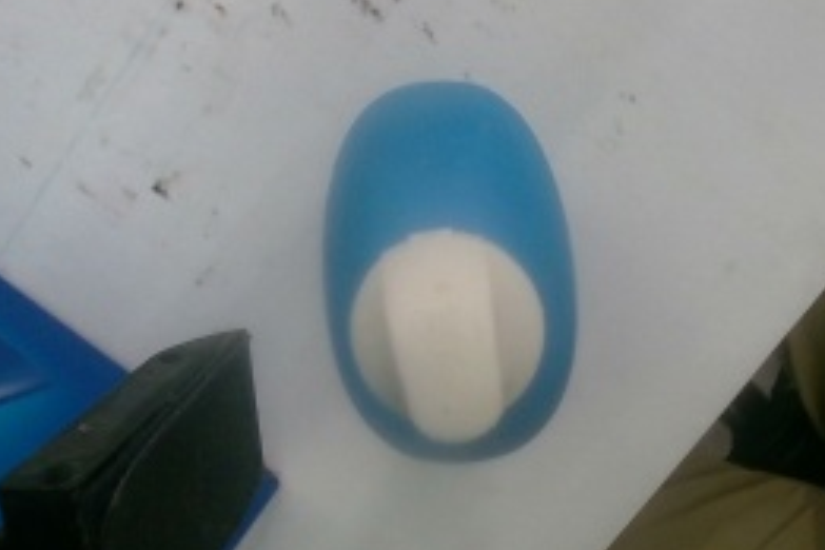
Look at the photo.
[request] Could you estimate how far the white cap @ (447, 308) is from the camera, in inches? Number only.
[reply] 4.3
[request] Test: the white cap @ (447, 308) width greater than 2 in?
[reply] No.
